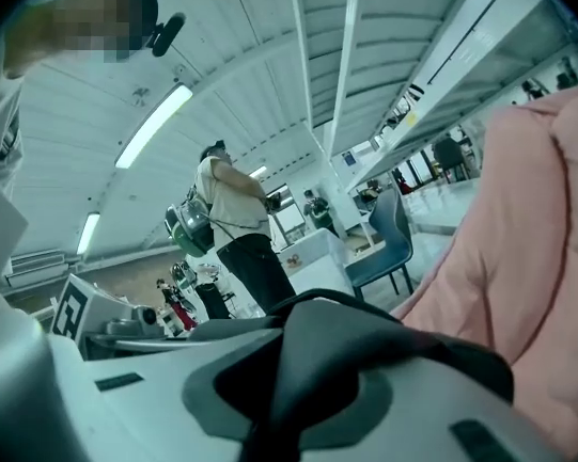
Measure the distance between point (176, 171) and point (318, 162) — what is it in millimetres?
3498

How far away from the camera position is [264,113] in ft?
7.808

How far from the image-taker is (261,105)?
7.148 ft

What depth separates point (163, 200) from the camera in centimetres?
297.4

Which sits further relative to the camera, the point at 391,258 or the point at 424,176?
the point at 424,176

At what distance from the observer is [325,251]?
1307 millimetres

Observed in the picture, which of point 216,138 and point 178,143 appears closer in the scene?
point 178,143

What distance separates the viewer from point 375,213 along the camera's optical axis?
1.067 m

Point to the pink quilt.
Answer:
(560, 283)

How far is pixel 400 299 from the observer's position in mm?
1037

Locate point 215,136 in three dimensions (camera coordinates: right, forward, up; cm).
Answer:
(-117.8, 231.4, 154.4)

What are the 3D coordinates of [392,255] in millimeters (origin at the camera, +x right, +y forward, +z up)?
(650, 892, -144)

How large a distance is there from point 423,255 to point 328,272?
0.860 metres

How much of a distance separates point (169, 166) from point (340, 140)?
2.650 m

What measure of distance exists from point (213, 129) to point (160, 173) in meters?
1.162

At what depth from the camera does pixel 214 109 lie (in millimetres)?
1837

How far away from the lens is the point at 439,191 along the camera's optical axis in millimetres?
878

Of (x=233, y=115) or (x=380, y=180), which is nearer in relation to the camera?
(x=233, y=115)
